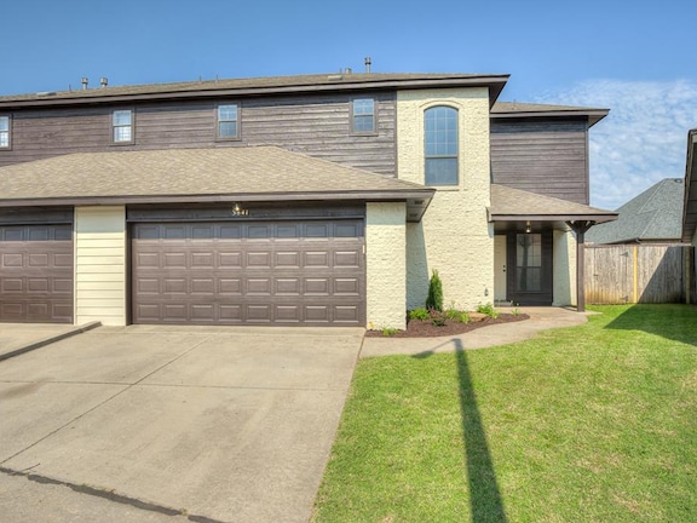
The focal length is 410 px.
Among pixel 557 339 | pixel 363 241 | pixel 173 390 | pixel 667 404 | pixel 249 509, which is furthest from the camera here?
pixel 363 241

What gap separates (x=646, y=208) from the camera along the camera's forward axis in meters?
21.6

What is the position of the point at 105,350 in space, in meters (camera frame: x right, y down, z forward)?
(-4.38, 1.61, 7.45)

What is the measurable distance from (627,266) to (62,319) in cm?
1622

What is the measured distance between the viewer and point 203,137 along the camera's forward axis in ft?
39.5

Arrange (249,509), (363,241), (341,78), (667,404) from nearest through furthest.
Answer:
(249,509)
(667,404)
(363,241)
(341,78)

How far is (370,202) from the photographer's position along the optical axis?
29.4 feet

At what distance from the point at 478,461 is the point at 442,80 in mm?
10043

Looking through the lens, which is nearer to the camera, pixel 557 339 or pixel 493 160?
pixel 557 339

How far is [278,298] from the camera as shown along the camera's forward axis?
30.2 ft

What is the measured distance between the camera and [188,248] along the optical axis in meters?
9.47

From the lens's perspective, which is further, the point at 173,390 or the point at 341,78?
the point at 341,78

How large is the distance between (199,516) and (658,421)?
4.44 m

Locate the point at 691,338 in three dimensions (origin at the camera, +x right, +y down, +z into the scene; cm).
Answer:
(610, 136, 710)

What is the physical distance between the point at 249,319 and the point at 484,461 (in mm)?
6748

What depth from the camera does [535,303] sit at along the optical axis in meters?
13.4

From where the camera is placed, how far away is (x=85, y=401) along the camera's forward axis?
5.13m

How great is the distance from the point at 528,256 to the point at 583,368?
8.58 meters

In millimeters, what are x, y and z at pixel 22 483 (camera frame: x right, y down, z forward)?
(-2693, 1836, 3409)

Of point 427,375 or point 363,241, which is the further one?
point 363,241

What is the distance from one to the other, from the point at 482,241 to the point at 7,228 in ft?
39.4

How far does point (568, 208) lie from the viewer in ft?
36.6

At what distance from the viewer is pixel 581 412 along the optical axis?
4381 mm
